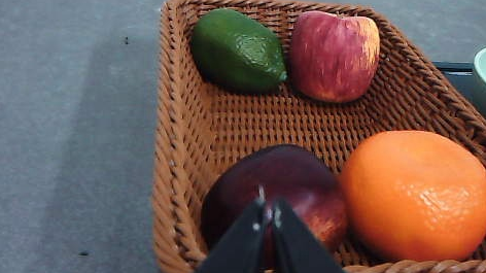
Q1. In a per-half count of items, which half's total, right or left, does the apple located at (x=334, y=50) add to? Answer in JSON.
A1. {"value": "right"}

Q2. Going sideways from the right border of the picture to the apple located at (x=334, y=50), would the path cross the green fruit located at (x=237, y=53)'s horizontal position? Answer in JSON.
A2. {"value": "no"}

